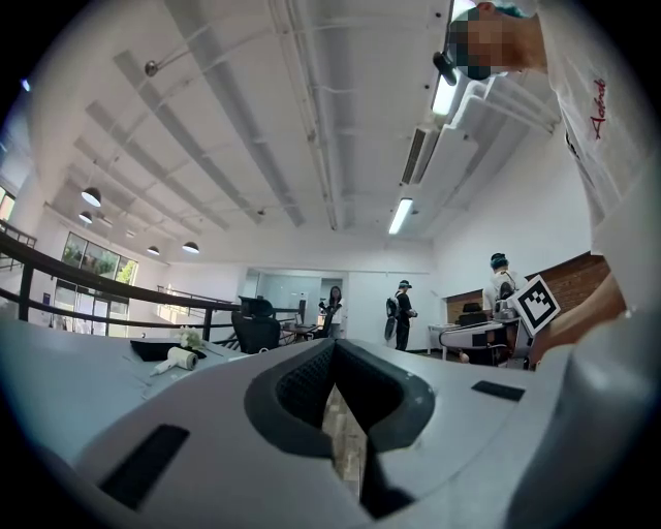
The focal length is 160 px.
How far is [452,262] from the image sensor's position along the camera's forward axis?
321.8cm

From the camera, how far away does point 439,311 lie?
361.7 centimetres

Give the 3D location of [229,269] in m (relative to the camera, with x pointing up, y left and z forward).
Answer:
(-0.245, 3.482, 4.700)

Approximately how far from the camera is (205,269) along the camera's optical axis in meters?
4.78

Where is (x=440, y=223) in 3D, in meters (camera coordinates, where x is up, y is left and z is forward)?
(0.979, -2.749, 3.458)

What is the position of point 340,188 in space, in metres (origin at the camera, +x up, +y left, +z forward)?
(1.515, -0.154, 3.028)

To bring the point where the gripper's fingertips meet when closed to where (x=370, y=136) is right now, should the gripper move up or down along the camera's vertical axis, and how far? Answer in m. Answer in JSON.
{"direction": "up", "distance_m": 1.966}

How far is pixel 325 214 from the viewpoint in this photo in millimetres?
4294

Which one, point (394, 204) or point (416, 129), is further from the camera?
point (394, 204)

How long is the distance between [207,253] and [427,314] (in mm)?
7599

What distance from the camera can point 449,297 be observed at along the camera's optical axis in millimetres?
3287

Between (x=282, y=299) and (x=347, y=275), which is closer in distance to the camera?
(x=347, y=275)

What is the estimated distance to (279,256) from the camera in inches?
182.56

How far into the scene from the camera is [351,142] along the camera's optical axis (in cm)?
211.0

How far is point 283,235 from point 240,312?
3932 mm

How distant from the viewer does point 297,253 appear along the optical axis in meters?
4.59

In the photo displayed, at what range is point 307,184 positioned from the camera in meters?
3.25

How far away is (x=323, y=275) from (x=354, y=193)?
263.3 centimetres

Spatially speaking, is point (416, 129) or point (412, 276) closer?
point (416, 129)

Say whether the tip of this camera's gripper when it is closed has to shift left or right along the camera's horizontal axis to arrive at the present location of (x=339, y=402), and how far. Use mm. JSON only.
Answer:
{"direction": "right", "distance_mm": 68}

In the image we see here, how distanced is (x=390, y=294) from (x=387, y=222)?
198.1cm

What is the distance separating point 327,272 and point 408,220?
8.837 feet

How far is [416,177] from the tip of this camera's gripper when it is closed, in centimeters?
242.2

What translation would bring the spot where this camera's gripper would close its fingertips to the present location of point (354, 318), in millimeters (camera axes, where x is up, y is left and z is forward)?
(-1445, -569, 3821)

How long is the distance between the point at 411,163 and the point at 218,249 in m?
6.19

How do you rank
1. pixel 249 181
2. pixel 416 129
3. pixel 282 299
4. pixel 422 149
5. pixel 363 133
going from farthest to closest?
pixel 282 299 → pixel 249 181 → pixel 363 133 → pixel 422 149 → pixel 416 129

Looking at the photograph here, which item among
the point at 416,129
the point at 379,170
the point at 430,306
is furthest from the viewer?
the point at 430,306
